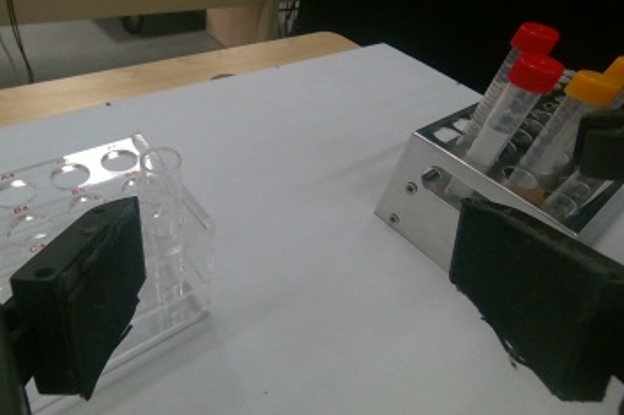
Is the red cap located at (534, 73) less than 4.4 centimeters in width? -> yes
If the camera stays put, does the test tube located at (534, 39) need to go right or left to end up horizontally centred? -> left
